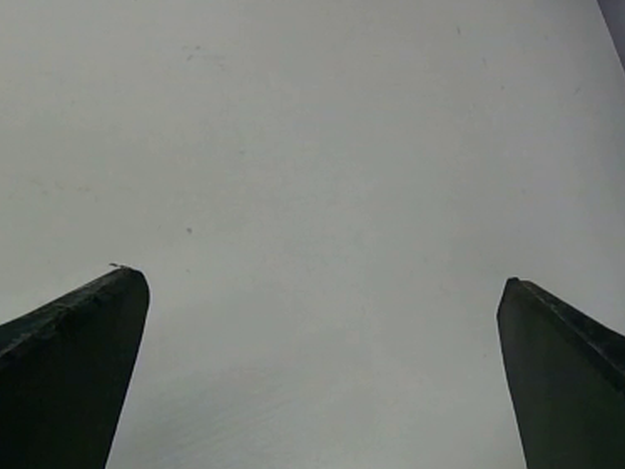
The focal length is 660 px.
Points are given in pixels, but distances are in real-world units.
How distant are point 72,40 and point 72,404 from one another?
29.2 cm

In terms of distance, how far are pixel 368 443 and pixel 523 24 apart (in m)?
0.448

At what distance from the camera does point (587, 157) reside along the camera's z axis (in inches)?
25.32

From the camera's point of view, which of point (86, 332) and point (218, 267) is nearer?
point (86, 332)

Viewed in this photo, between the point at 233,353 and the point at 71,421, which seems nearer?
the point at 71,421

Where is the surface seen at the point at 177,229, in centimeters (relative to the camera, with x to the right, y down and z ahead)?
(-7.4, -0.3, 36.7)

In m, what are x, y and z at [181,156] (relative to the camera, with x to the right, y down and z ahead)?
(-0.075, -0.045, 0.380)

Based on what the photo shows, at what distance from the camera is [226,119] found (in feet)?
1.327

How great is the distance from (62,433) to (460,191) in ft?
1.441

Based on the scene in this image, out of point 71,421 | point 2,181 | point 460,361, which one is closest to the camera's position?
point 71,421

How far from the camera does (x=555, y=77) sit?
0.646 metres

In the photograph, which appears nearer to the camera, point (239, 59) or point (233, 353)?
point (233, 353)

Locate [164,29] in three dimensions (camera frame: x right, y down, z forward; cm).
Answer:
(-8.8, -12.3, 39.5)

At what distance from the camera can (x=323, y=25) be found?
18.64 inches

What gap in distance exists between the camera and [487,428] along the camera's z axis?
46.6 cm

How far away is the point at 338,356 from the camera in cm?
40.8

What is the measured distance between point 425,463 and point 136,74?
300 millimetres

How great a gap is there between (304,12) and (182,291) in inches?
8.91

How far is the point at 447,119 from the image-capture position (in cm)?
52.9

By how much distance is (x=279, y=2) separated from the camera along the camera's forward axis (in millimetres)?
455

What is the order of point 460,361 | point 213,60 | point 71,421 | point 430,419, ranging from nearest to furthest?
1. point 71,421
2. point 213,60
3. point 430,419
4. point 460,361

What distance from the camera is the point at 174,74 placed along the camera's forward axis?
0.391 m

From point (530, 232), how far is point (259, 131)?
0.878 feet
